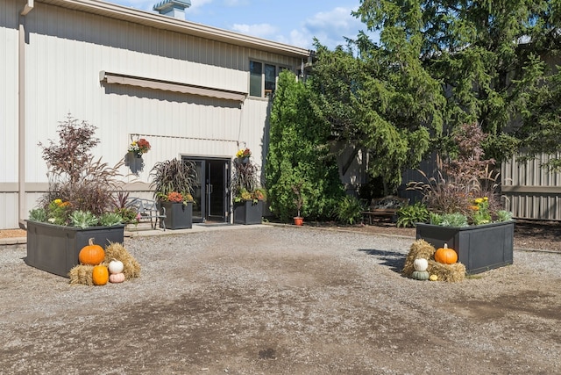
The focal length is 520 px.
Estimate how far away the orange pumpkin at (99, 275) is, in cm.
704.7
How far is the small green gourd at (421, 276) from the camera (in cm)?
755.5
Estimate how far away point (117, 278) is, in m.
7.203
